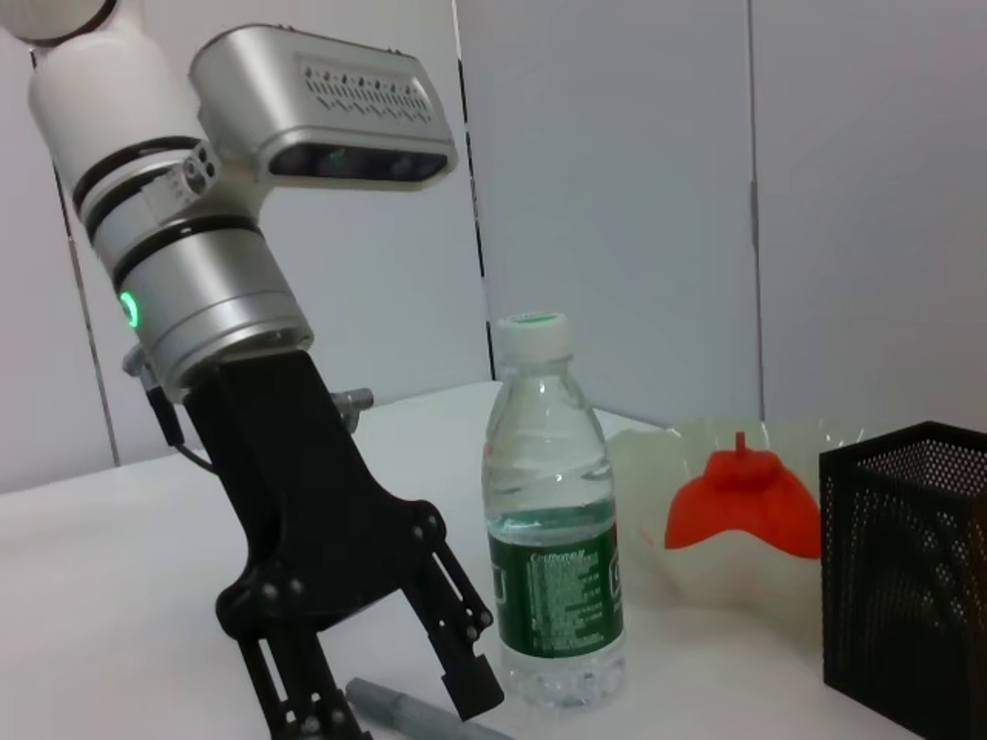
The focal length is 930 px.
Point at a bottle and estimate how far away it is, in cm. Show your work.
Pixel: (546, 466)
Opposite edges: (529, 314), (571, 707)
Apparent size = sqrt((571 - 529)**2 + (707 - 314)**2) = 395 px
Physical size ~ 18.3 cm
Depth = focal length * physical size / apparent size = 930 * 18.3 / 395 = 43.1 cm
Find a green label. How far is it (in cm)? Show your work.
Pixel: (560, 609)
Opposite edges: (496, 600), (620, 589)
Apparent size = sqrt((620 - 496)**2 + (600 - 589)**2) = 124 px
Physical size ~ 5.8 cm
Depth = focal length * physical size / apparent size = 930 * 5.8 / 124 = 43.5 cm
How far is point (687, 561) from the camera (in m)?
0.478
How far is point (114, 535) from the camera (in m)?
0.709
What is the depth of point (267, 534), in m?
0.314
